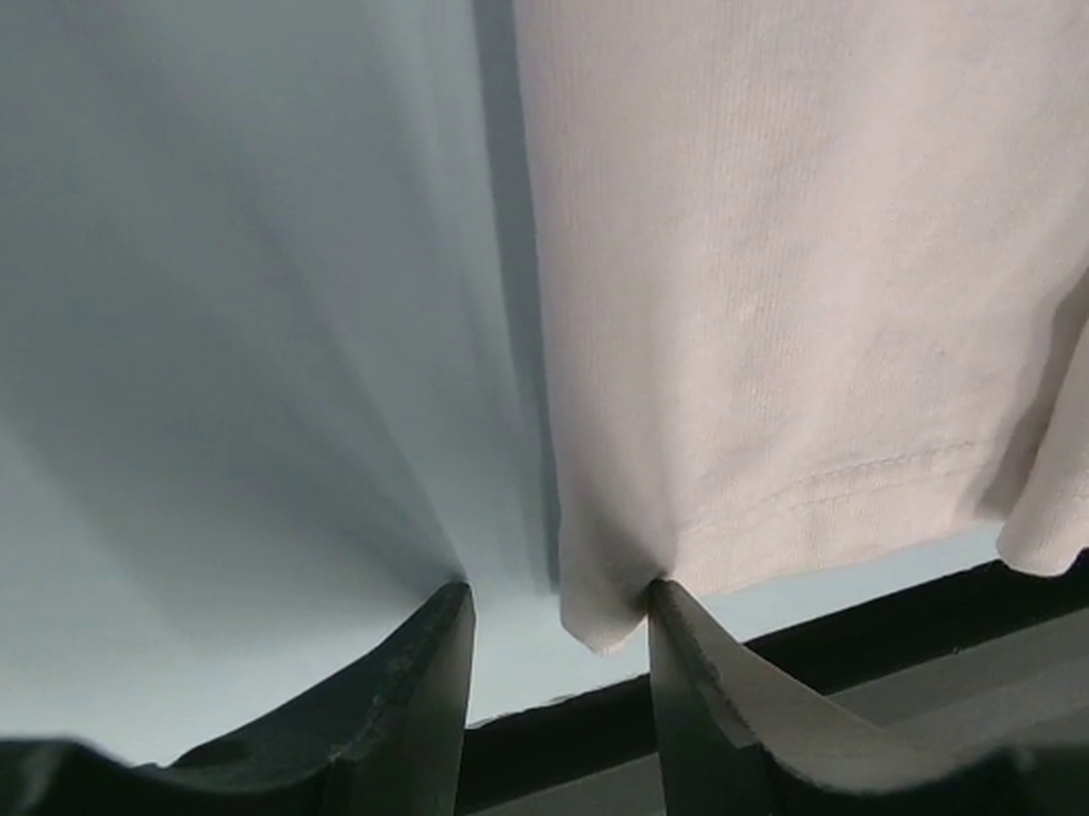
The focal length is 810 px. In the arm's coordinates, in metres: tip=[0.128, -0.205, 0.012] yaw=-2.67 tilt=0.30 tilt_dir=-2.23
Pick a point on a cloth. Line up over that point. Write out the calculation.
Cloth: at (883, 257)
Spot straight below the gripper: (553, 587)
Gap right in the picture ≈ 0.050 m
Gap up in the picture ≈ 0.059 m
Picture right, in the arm's axes = (cos(yaw), sin(yaw)) = (cos(-2.67), sin(-2.67)) = (-0.891, -0.454)
Picture up, in the arm's axes = (-sin(yaw), cos(yaw)) = (0.454, -0.891)
Move = gap right * picture right + gap up * picture up = 0.050 * (-0.891, -0.454) + 0.059 * (0.454, -0.891) = (-0.018, -0.075) m
Goal = tip + move = (0.128, -0.205) + (-0.018, -0.075) = (0.110, -0.280) m
Length of the move = sqrt((-0.018)^2 + (-0.075)^2) = 0.077 m
Lined up already (within 0.02 m)? 0.077 >= 0.02, so no
